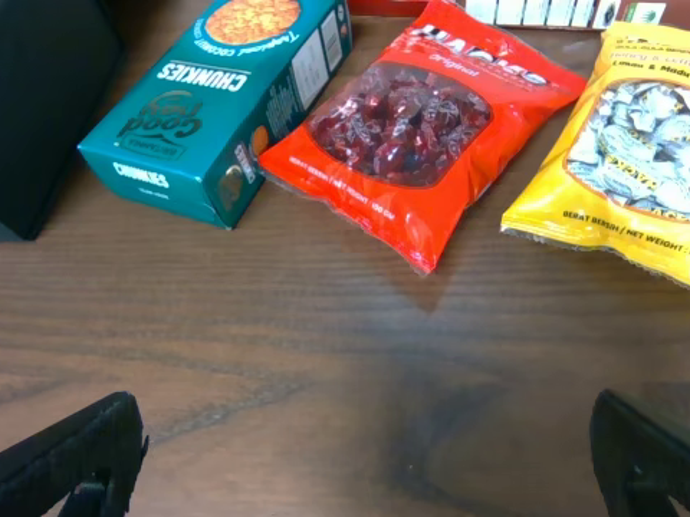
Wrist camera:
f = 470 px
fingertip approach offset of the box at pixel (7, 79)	19 cm
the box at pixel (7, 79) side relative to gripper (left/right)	Left
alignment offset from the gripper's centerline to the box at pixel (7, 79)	Left 19 cm, up 6 cm
